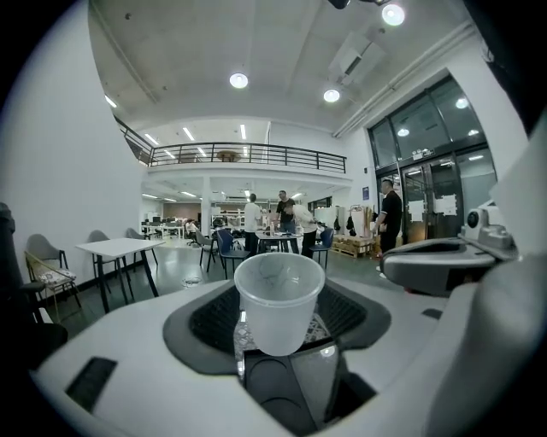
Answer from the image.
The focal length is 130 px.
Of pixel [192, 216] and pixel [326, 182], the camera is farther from pixel [192, 216].
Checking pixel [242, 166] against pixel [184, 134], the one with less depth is pixel [242, 166].
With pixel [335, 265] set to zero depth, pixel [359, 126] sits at 1.19 m.
